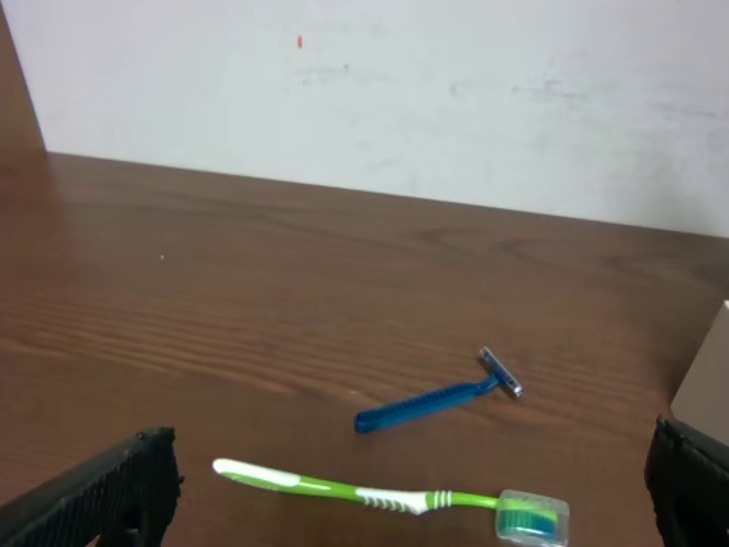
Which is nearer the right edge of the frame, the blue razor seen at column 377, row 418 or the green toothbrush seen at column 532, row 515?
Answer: The green toothbrush.
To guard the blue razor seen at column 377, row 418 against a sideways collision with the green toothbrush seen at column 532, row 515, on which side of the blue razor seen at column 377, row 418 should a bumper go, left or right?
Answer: Right.
